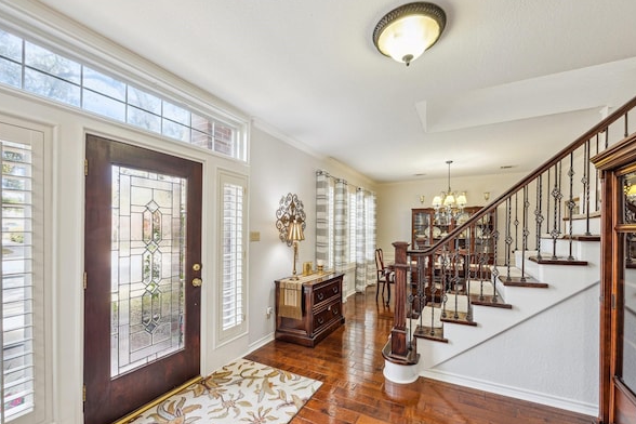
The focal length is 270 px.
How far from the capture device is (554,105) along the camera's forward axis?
321 centimetres

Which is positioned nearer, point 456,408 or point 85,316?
point 85,316

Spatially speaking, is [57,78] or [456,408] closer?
[57,78]

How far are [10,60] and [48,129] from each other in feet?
1.36

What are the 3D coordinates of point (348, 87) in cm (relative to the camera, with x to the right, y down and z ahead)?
(28, -115, 251)

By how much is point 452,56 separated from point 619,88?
7.31ft

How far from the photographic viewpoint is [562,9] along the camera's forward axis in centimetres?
163

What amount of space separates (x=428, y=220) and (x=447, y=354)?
4.91 m

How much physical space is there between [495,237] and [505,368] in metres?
1.16

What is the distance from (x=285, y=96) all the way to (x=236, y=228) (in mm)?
1489

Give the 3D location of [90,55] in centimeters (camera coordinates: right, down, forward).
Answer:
(-159, -109, 186)

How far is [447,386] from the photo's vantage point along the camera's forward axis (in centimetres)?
249

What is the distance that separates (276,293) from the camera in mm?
3561

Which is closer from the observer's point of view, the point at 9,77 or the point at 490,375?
the point at 9,77

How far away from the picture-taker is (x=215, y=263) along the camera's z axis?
2.71 metres

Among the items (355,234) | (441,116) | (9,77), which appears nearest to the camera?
(9,77)

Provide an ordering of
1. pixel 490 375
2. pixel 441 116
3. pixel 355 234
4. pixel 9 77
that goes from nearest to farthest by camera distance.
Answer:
1. pixel 9 77
2. pixel 490 375
3. pixel 441 116
4. pixel 355 234

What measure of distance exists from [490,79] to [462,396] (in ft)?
9.11

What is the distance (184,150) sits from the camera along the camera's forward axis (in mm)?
2430

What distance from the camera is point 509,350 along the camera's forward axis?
2.40 metres

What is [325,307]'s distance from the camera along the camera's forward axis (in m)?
3.60

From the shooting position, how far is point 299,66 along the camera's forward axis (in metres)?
2.18

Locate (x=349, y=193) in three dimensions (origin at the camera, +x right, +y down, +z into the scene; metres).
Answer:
(0.69, -0.41, 5.93)
